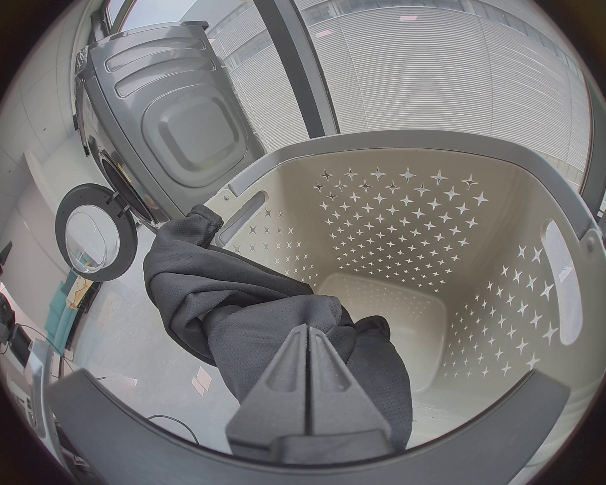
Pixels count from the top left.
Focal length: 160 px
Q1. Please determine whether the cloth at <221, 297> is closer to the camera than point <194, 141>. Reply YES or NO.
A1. YES.

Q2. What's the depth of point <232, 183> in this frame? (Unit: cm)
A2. 21.2 cm.

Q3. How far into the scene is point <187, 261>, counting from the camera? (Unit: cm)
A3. 12.1 cm.

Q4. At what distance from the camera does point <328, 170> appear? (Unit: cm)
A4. 24.1 cm.

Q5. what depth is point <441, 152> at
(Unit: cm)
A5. 13.7 cm.

